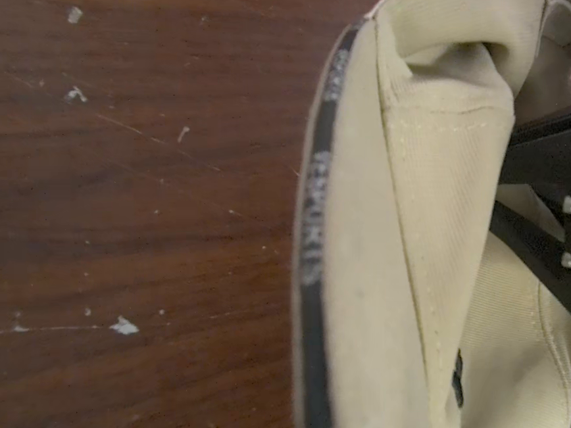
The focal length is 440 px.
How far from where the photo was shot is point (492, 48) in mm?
132

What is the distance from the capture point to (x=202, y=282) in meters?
0.16

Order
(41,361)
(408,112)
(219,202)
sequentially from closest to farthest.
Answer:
(408,112) < (41,361) < (219,202)

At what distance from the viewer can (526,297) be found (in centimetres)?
15.9

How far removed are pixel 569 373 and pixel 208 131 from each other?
16.0 cm

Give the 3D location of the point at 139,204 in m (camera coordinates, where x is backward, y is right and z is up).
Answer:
(-0.156, -0.042, 0.002)

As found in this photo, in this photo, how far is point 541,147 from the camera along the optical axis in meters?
0.13

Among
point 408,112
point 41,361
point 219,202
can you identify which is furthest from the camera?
point 219,202

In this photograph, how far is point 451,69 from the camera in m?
0.12

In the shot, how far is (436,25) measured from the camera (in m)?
0.12

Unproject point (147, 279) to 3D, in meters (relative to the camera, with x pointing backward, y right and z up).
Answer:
(-0.153, -0.040, -0.020)

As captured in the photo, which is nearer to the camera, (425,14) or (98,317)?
(425,14)

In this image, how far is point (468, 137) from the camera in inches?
4.20

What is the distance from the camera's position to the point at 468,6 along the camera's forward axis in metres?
0.12

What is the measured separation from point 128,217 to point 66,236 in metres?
0.02

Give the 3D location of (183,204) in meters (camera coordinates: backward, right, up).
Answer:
(-0.160, -0.030, 0.002)

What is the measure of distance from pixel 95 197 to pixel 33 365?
4.6cm

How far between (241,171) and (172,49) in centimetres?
4.3

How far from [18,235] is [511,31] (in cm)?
15.2

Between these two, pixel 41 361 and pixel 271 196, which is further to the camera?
pixel 271 196

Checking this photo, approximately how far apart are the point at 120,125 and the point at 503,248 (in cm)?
14.0

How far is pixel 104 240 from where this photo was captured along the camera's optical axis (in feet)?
0.50

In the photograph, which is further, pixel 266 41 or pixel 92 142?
pixel 266 41
